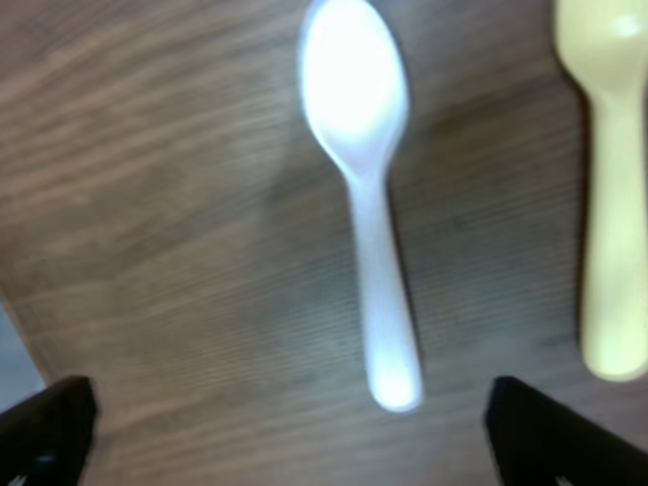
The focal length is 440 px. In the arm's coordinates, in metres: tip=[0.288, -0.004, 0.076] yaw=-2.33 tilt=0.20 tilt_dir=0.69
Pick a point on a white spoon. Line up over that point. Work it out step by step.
White spoon: at (353, 76)
Going straight down, the gripper lands at: (328, 247)
Gap right in the image ~ 0.005 m
Gap up in the image ~ 0.063 m
Image right, in the arm's axes = (cos(yaw), sin(yaw)) = (cos(-2.33), sin(-2.33)) = (-0.688, -0.725)
Image up, in the arm's axes = (-sin(yaw), cos(yaw)) = (0.725, -0.688)
Move = gap right * image right + gap up * image up = 0.005 * (-0.688, -0.725) + 0.063 * (0.725, -0.688) = (0.042, -0.047) m
New position = tip + move = (0.288, -0.004) + (0.042, -0.047) = (0.330, -0.051) m
Distance to move = sqrt(0.042**2 + (-0.047)**2) = 0.063 m
Lined up to begin with (within 0.02 m)? 0.063 >= 0.02, so no
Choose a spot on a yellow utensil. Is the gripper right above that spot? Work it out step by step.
Yellow utensil: at (608, 29)
Going straight down, the gripper lands at: (328, 247)
Gap right in the image ~ 0.075 m
Gap up in the image ~ 0.077 m
Image right, in the arm's axes = (cos(yaw), sin(yaw)) = (cos(-2.33), sin(-2.33)) = (-0.688, -0.725)
Image up, in the arm's axes = (-sin(yaw), cos(yaw)) = (0.725, -0.688)
Move = gap right * image right + gap up * image up = 0.075 * (-0.688, -0.725) + 0.077 * (0.725, -0.688) = (0.004, -0.107) m
New position = tip + move = (0.288, -0.004) + (0.004, -0.107) = (0.292, -0.111) m
Distance to move = sqrt(0.004**2 + (-0.107)**2) = 0.107 m
Lined up (within 0.02 m)? 0.107 >= 0.02, so no
